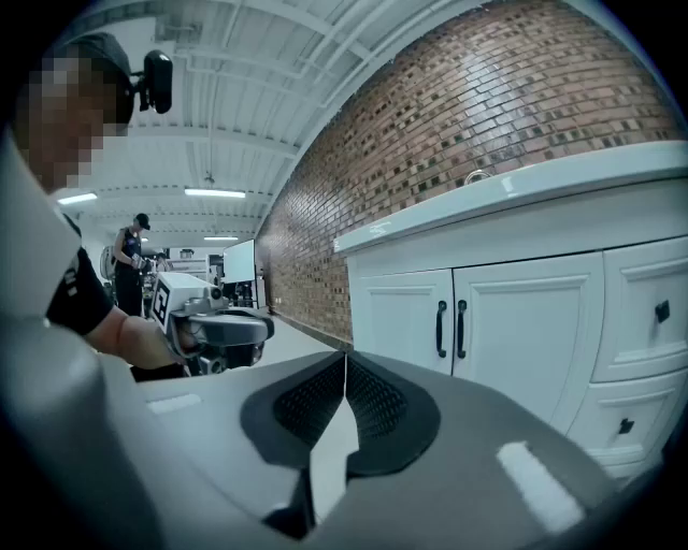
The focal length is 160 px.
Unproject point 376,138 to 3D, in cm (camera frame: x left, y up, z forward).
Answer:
(-22.6, 97.5, 97.1)

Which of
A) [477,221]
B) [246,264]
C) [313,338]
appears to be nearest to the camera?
[477,221]

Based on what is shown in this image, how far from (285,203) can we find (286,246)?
0.747 metres

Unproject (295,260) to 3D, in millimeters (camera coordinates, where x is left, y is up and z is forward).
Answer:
(713, 164, 2228)

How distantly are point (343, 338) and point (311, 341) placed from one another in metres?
0.632

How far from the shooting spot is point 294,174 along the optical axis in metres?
2.243

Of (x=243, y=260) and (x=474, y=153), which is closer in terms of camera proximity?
(x=474, y=153)

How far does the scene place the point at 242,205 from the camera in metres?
3.576

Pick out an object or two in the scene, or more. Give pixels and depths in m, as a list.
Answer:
- handles (440, 330): 0.316 m

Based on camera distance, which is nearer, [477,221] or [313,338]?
[477,221]

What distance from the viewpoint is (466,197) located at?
232 mm

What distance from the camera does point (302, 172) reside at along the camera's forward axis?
1982 mm

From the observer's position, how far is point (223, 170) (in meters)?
2.331

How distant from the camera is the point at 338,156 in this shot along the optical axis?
1352 mm

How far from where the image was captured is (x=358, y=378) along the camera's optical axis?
0.090 meters

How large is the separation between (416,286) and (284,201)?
2811 millimetres

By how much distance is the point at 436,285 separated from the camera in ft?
1.068

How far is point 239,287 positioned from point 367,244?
13.657 feet
